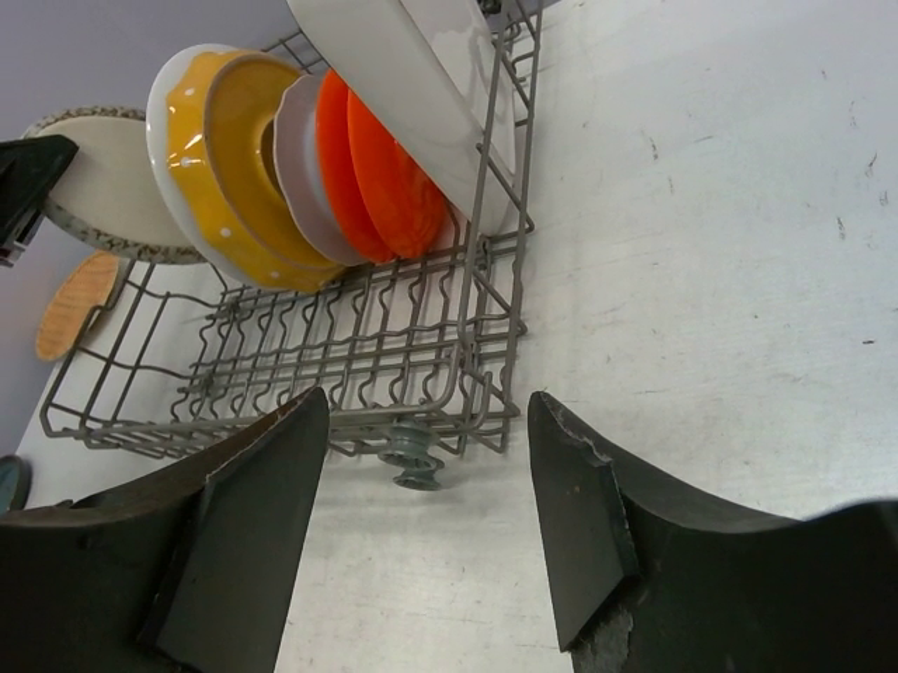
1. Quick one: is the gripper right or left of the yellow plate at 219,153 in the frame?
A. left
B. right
B
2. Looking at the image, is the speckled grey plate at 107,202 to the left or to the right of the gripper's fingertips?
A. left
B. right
A
